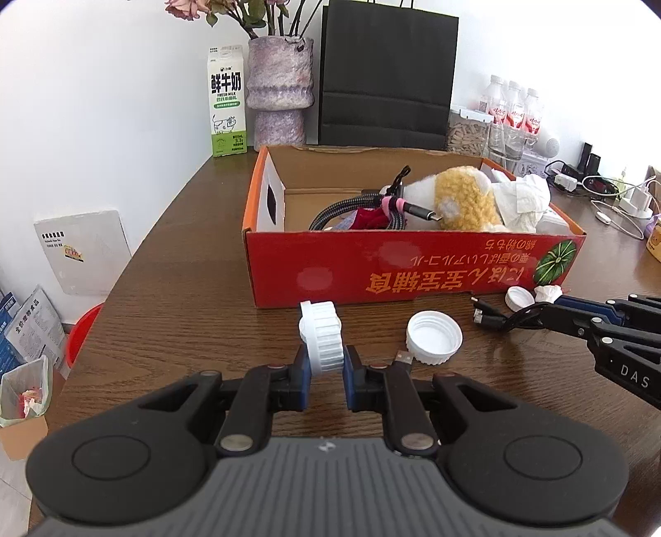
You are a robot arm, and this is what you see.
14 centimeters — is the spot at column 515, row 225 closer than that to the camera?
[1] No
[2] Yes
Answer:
[1]
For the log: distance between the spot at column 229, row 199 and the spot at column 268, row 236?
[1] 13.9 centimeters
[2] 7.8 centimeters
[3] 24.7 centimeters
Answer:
[3]
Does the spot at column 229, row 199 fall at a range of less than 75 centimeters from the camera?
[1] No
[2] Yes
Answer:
[2]
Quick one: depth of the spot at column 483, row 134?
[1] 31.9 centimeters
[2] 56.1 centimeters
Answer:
[2]
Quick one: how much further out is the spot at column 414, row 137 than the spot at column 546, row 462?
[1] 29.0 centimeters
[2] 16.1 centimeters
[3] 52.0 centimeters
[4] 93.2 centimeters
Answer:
[3]
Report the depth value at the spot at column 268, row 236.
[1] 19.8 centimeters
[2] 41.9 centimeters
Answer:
[1]
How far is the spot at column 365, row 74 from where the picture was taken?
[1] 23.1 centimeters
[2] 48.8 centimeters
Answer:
[2]
